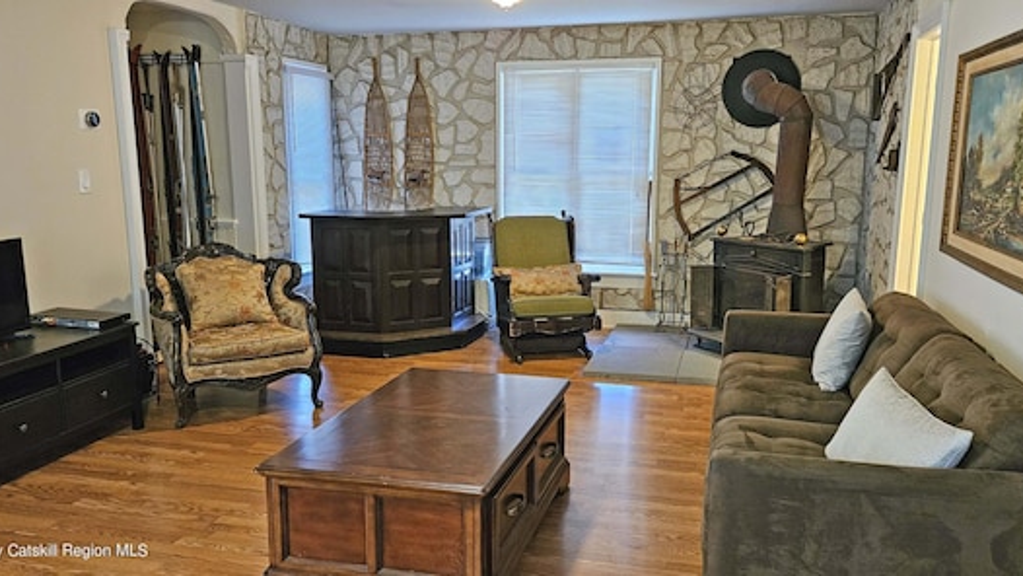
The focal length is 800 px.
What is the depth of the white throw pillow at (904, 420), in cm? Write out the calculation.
Edges: (858, 394), (956, 466)
True span ≈ 31.2 cm
Span in pixels = √((956 − 858)² + (466 − 394)²) = 122 px
Depth = focal length × true span ÷ span in pixels = 800 × 31.2 ÷ 122 = 204.6 cm
